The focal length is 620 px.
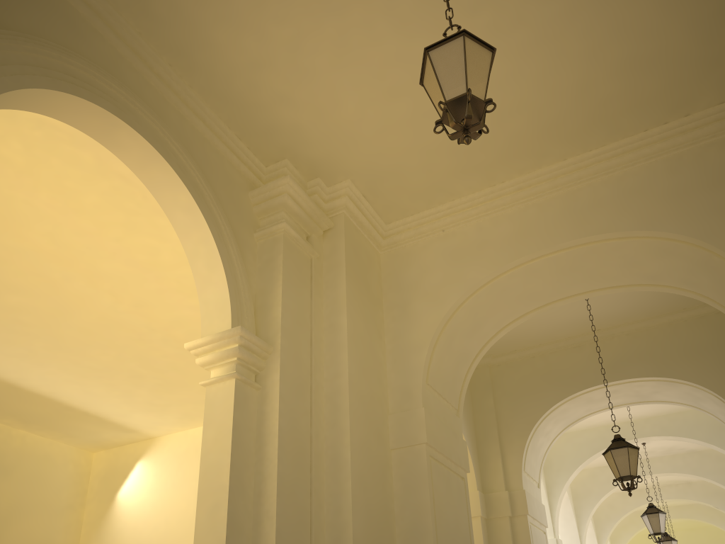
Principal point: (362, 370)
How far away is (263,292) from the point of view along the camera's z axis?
21.5 feet

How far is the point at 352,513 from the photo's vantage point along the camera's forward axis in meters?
5.98

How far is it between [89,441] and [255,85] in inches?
477

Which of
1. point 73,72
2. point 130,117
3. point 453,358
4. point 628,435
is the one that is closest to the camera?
point 73,72

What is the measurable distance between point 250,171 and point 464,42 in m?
3.93

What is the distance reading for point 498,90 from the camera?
20.8ft

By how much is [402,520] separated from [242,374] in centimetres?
240

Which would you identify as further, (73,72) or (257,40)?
(257,40)

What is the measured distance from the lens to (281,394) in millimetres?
5976

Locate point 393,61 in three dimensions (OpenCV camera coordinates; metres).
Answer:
(0.30, -2.99, 5.99)

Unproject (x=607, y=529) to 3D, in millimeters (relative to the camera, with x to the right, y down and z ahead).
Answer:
(8619, 5583, 21848)

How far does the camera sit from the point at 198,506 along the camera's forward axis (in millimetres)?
5443

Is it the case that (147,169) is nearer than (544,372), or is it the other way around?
(147,169)

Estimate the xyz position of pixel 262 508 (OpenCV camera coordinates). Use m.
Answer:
(-0.90, 1.23, 5.54)

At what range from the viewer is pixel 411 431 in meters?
7.09

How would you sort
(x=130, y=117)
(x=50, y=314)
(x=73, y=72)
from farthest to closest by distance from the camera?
(x=50, y=314), (x=130, y=117), (x=73, y=72)

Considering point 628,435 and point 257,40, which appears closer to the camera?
point 257,40

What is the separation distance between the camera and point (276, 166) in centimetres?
712

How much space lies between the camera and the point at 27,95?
180 inches

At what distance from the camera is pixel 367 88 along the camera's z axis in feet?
20.5

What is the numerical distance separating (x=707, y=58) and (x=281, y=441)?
18.3 ft

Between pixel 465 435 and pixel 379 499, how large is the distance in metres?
4.59

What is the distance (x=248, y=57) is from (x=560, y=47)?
2.98 m
